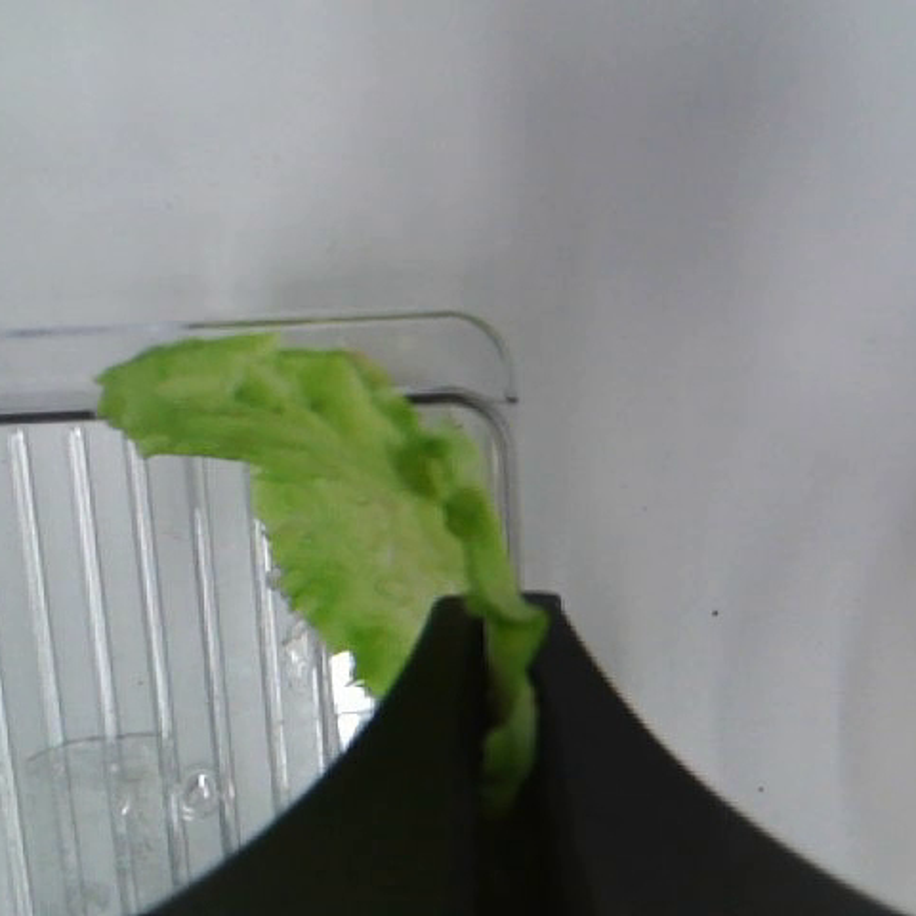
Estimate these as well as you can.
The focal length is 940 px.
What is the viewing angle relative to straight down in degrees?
11
